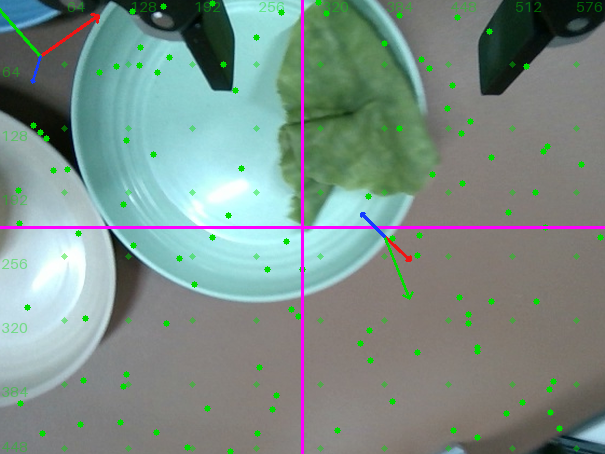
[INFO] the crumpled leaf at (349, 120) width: 8 cm.
